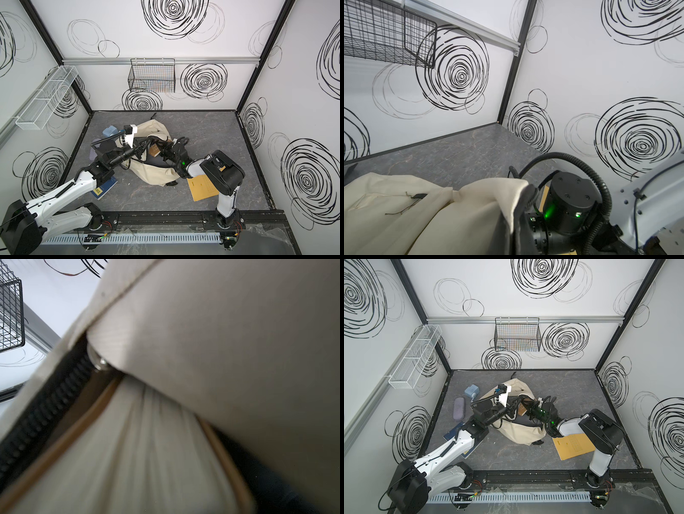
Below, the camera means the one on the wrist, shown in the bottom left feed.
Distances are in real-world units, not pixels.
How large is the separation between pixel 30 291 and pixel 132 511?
54.6 centimetres

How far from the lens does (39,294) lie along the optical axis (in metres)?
0.41

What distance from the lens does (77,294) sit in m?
0.45

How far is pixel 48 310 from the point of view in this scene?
1.506 ft

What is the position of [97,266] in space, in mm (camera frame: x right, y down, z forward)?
(-184, -283, 409)

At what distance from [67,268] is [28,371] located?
459mm

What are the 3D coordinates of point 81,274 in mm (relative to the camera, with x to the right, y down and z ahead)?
(-226, -266, 410)

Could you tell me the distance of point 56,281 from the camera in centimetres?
40.0

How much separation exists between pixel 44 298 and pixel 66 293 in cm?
5.8

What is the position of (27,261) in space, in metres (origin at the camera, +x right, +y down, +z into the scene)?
(-0.310, -0.255, 0.341)

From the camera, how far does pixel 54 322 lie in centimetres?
50.1

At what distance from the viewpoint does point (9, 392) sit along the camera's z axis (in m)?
0.68

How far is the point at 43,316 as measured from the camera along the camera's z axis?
46.9 cm

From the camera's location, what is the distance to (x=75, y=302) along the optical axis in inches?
18.59

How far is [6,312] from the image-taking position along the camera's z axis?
359mm
